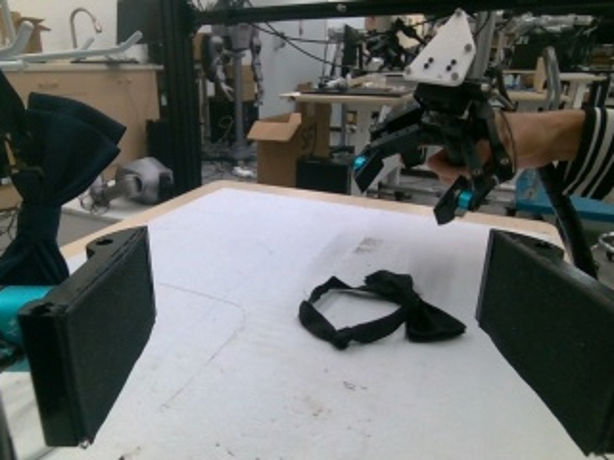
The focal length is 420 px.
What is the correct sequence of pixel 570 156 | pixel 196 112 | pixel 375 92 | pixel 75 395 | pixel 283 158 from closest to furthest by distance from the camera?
pixel 75 395, pixel 570 156, pixel 196 112, pixel 375 92, pixel 283 158

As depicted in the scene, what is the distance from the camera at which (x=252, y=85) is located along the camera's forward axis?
392.4 cm

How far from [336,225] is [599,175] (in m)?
0.288

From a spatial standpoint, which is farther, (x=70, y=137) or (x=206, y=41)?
(x=206, y=41)

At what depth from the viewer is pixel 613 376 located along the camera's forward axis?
0.212 feet

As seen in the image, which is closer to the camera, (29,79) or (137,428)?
(137,428)

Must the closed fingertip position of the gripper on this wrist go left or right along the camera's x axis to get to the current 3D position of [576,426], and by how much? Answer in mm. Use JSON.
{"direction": "right", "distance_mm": 44}

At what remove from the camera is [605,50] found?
4633mm

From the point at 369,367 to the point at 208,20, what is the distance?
1332mm

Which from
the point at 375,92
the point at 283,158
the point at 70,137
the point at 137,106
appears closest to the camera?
the point at 70,137

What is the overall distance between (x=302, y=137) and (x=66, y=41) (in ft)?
6.846

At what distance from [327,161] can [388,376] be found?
6.886 feet

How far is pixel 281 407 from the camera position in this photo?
10.39 inches

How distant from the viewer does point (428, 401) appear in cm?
27.6

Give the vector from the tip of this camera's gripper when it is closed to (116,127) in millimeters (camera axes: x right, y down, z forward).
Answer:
(-92, -57, 79)

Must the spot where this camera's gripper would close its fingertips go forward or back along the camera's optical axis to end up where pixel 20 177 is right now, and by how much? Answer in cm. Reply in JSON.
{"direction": "forward", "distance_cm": 6.4}

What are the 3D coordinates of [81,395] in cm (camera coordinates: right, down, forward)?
(-3.5, 2.6, 6.1)

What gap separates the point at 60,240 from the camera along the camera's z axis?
2.053m

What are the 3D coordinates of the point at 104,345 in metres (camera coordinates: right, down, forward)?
(-0.035, 0.020, 0.070)

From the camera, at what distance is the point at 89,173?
0.616 ft

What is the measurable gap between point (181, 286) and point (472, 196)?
0.276m

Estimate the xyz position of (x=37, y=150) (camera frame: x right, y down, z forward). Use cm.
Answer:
(-12.2, -3.6, 17.8)

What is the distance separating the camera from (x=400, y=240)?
52.7 centimetres

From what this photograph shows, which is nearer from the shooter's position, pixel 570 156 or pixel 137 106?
pixel 570 156

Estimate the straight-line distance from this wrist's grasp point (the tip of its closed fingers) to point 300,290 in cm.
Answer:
29.3

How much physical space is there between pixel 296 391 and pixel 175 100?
1372mm

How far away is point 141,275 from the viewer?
0.088 meters
